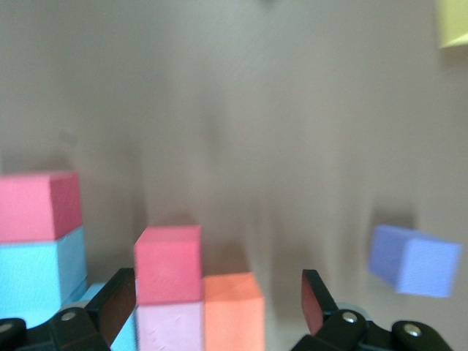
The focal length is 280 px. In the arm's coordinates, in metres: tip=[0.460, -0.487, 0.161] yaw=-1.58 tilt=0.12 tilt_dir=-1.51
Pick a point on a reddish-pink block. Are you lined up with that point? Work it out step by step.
Reddish-pink block: pixel (168, 265)
Where the gripper would land: (209, 221)
Error right in the image ≈ -0.039 m
Error up in the image ≈ -0.019 m
Image right, in the arm's axes = (cos(yaw), sin(yaw)) = (cos(-1.58), sin(-1.58)) = (-0.009, -1.000)
Image up, in the arm's axes = (-sin(yaw), cos(yaw)) = (1.000, -0.009)
Move = error right × image right + error up × image up = -0.039 × (-0.009, -1.000) + (-0.019) × (1.000, -0.009) = (-0.019, 0.039) m
New position = tip + move = (0.460, -0.487) + (-0.019, 0.039) = (0.441, -0.448) m
Length of the move = √((-0.019)² + 0.039²) = 0.043 m
Lined up (within 0.02 m)? 0.043 ≥ 0.02, so no
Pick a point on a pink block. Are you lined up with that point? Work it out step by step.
Pink block: pixel (168, 327)
Where the gripper would land: (209, 221)
Error right in the image ≈ -0.041 m
Error up in the image ≈ -0.075 m
Image right, in the arm's axes = (cos(yaw), sin(yaw)) = (cos(-1.58), sin(-1.58)) = (-0.009, -1.000)
Image up, in the arm's axes = (-sin(yaw), cos(yaw)) = (1.000, -0.009)
Move = error right × image right + error up × image up = -0.041 × (-0.009, -1.000) + (-0.075) × (1.000, -0.009) = (-0.075, 0.042) m
New position = tip + move = (0.460, -0.487) + (-0.075, 0.042) = (0.385, -0.445) m
Length of the move = √((-0.075)² + 0.042²) = 0.086 m
Lined up (within 0.02 m)? 0.086 ≥ 0.02, so no
